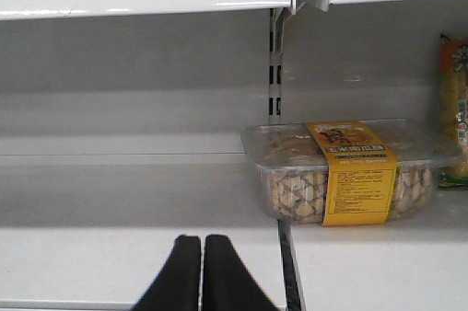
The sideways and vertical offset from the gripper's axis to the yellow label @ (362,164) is 0.175 m right and 0.116 m down.
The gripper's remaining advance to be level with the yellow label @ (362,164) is 0.358 m.
